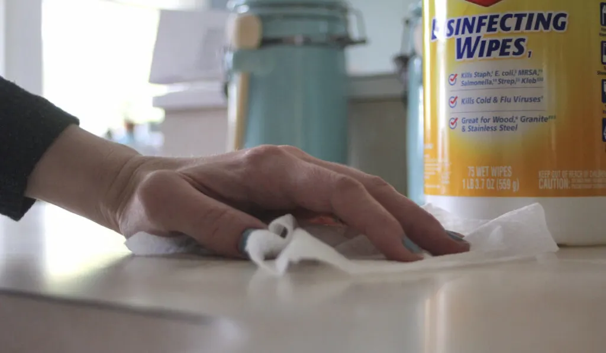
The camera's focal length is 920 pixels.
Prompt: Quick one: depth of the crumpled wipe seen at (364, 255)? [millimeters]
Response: Roughly 405 mm.

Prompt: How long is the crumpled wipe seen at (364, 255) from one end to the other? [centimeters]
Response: Roughly 18.5 cm.

